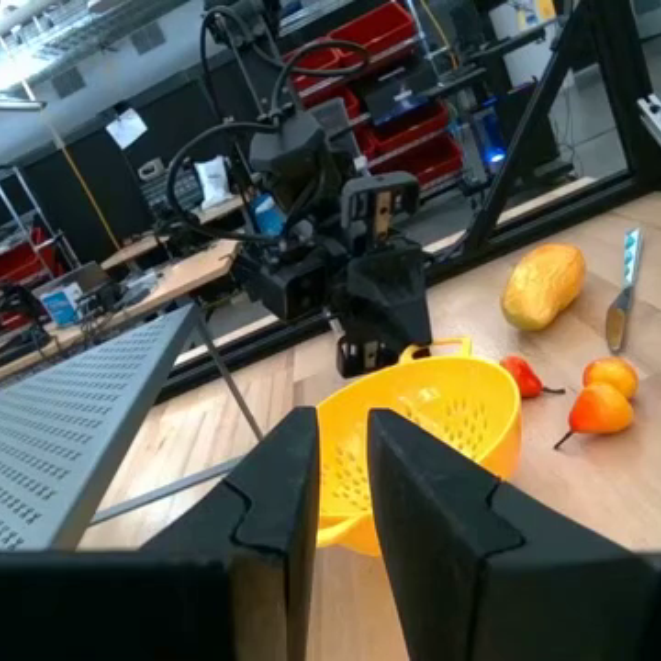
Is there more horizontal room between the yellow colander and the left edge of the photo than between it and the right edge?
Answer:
yes
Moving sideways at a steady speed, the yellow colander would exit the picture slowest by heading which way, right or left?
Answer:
left
